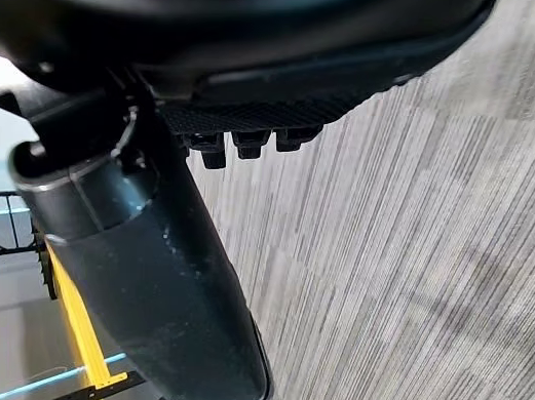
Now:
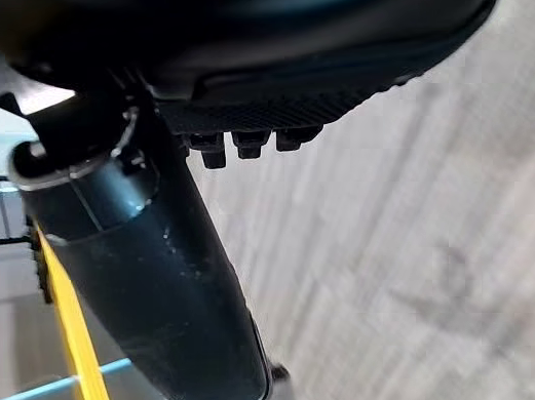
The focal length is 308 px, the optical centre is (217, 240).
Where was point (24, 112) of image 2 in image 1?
on the gripper
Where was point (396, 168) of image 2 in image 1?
[319, 150]
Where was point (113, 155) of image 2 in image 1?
on the gripper
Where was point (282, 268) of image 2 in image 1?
[250, 247]
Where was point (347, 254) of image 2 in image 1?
[293, 226]
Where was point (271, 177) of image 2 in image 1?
[236, 172]
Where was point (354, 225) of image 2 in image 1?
[296, 200]
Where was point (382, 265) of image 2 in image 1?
[317, 229]
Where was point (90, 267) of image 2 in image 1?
on the gripper
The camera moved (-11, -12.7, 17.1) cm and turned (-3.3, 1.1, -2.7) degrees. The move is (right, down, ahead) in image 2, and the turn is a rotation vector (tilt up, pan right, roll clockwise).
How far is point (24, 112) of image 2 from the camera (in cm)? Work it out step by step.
Same point in image 1: it moves with the camera, so can't triangulate
Depth ≈ 5.4 cm
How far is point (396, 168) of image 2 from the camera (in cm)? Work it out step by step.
Same point in image 1: (319, 150)
Lens distortion: small
Without the rotation = (319, 150) rotated by (3.3, -1.1, 2.7) degrees = (319, 136)
Parallax in x = 319 - 396 = -77 px
Pixels from centre = 319 - 217 = 102 px
Depth = (focal length * move right - pixels from centre * move ahead) / parallax = (308 * (-11) - 102 * 17.1) / (-77) = (-3388 - 1744.2) / (-77) = -5132.2 / (-77) = 66.7 cm
